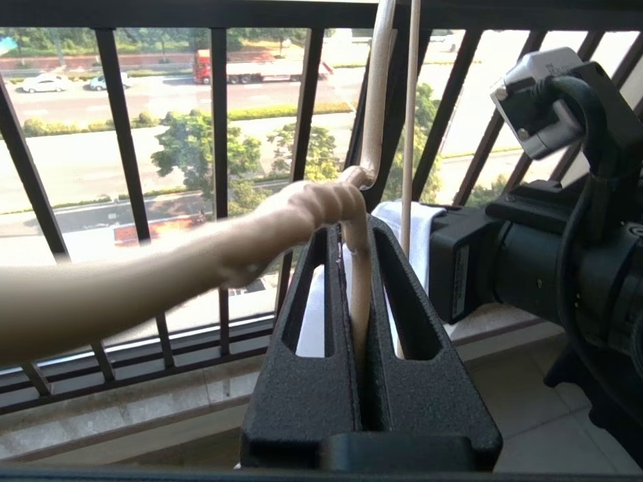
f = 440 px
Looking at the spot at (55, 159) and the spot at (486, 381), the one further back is the spot at (486, 381).
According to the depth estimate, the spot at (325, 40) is 0.554 m from the camera.
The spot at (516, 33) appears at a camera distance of 0.644 m.
